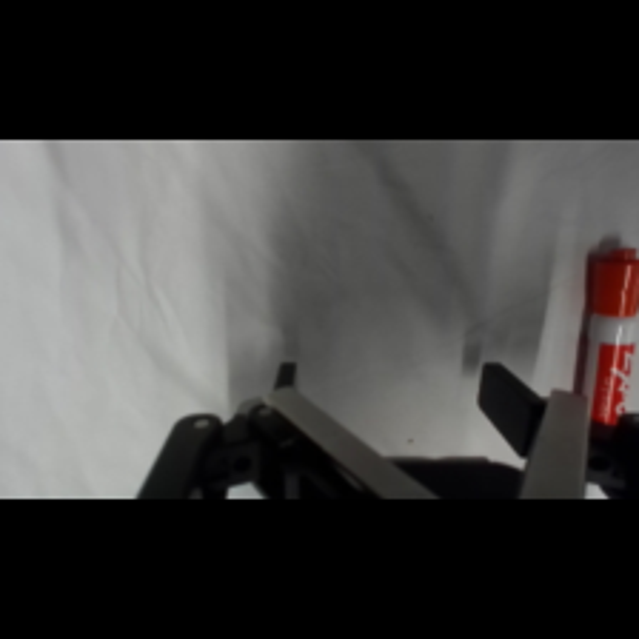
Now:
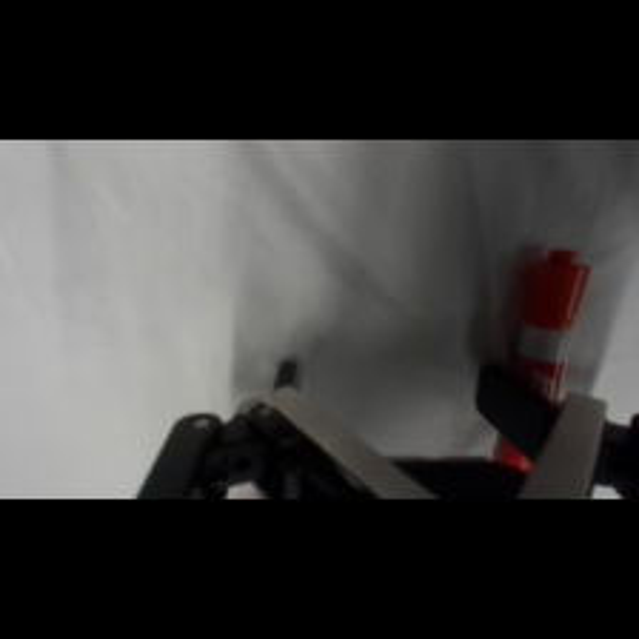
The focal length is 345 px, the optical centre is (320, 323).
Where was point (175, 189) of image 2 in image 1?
[329, 229]
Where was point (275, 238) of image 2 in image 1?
[419, 261]
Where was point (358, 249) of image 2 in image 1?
[492, 262]
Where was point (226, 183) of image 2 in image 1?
[375, 219]
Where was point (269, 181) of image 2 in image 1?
[413, 213]
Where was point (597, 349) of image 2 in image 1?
out of view
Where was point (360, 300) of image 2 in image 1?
[496, 306]
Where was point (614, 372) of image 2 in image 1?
out of view
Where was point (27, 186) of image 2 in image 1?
[193, 242]
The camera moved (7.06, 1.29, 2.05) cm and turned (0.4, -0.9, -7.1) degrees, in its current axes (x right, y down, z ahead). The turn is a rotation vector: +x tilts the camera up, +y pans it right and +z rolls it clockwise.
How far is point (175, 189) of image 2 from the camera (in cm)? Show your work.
In image 1: (329, 229)
Lens distortion: small
With the camera's turn undone = (329, 229) rotated by (-0.4, 0.9, 7.1) degrees = (346, 234)
Shift in x = 346 − 175 = 171 px
Pixels from centre = 346 − 320 = 26 px
Depth = (focal length × move right − pixels from centre × move ahead) / shift = (345 × 7.06 − 26 × 2.05) / 171 = (2435.7 − 53.3) / 171 = 2382.4 / 171 = 13.9 cm
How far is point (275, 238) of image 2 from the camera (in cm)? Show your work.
In image 1: (419, 261)
Lens distortion: small
With the camera's turn undone = (419, 261) rotated by (-0.4, 0.9, 7.1) degrees = (432, 276)
Shift in x = 432 − 275 = 157 px
Pixels from centre = 432 − 320 = 112 px
Depth = (focal length × move right − pixels from centre × move ahead) / shift = (345 × 7.06 − 112 × 2.05) / 157 = (2435.7 − 229.6) / 157 = 2206.1 / 157 = 14.1 cm
